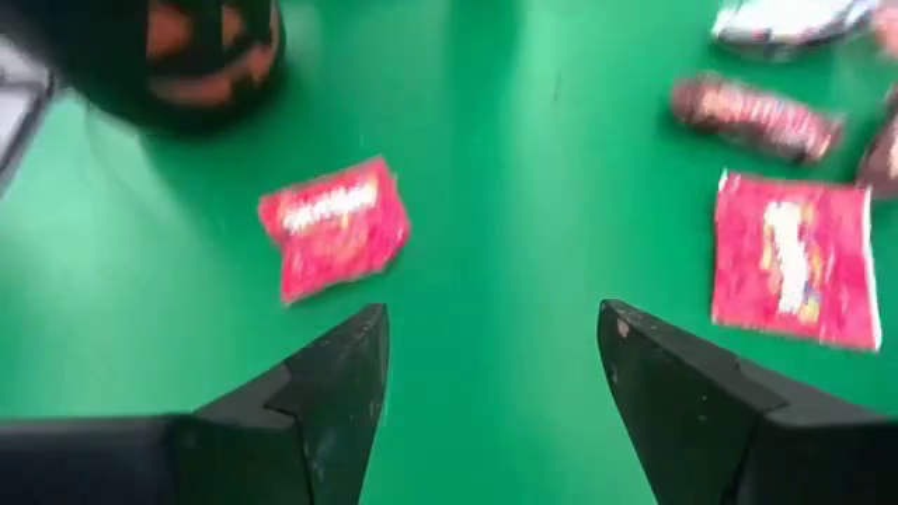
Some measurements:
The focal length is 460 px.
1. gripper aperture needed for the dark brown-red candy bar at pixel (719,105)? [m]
Around 0.031m, I'd say.
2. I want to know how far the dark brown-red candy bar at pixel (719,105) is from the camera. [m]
0.272m from the camera.
